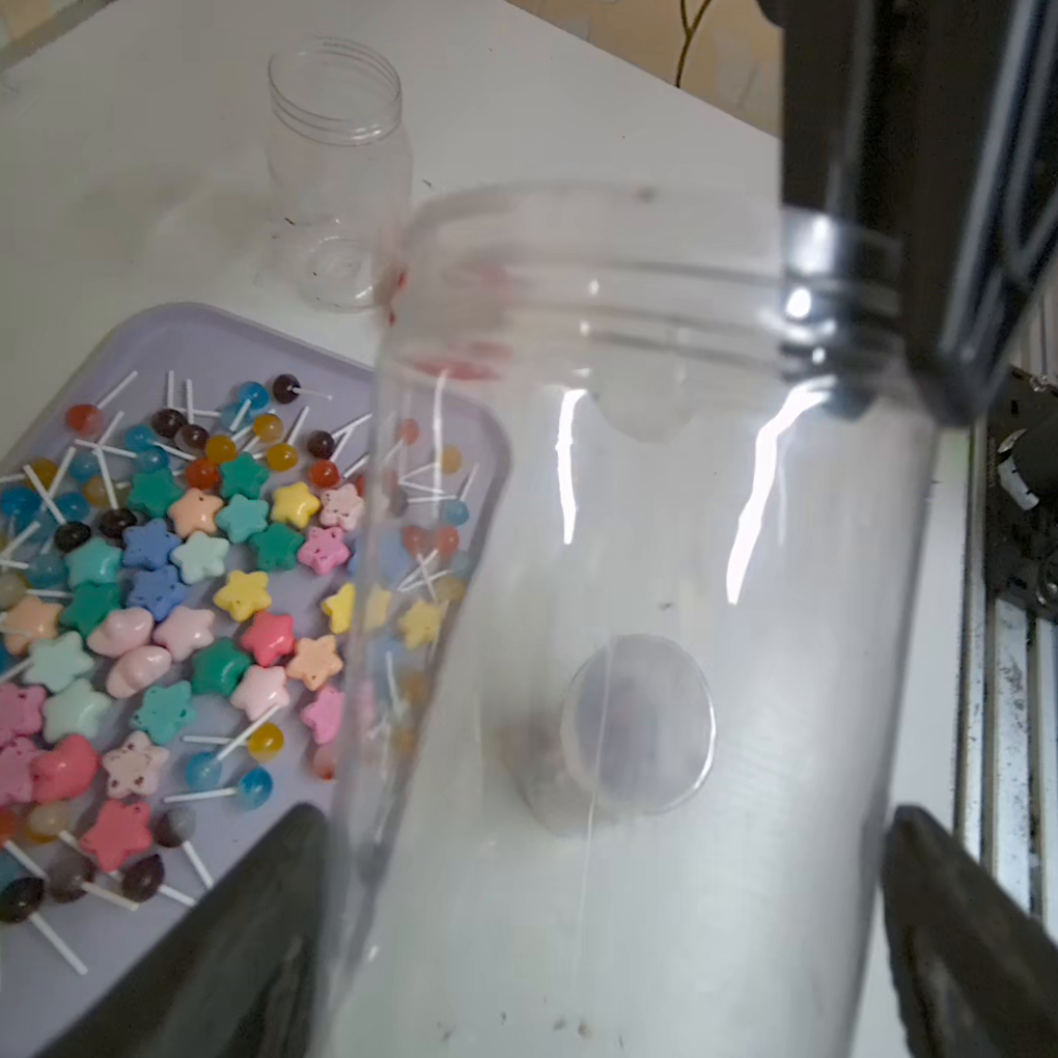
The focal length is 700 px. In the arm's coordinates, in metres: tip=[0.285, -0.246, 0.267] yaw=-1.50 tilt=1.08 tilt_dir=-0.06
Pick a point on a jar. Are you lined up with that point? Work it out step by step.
Jar: at (339, 151)
Where the gripper would land if lowered straight down: (470, 918)
Error right in the picture ≈ -0.107 m
Error up in the picture ≈ 0.295 m
Picture right, in the arm's axes = (cos(yaw), sin(yaw)) = (cos(-1.50), sin(-1.50)) = (0.071, -0.997)
Picture up, in the arm's axes = (-sin(yaw), cos(yaw)) = (0.997, 0.071)
Move = error right × picture right + error up × picture up = -0.107 × (0.071, -0.997) + 0.295 × (0.997, 0.071) = (0.287, 0.128) m
New position = tip + move = (0.285, -0.246) + (0.287, 0.128) = (0.572, -0.118) m
Length of the move = √(0.287² + 0.128²) = 0.314 m
Lined up (within 0.02 m)? 0.314 ≥ 0.02, so no
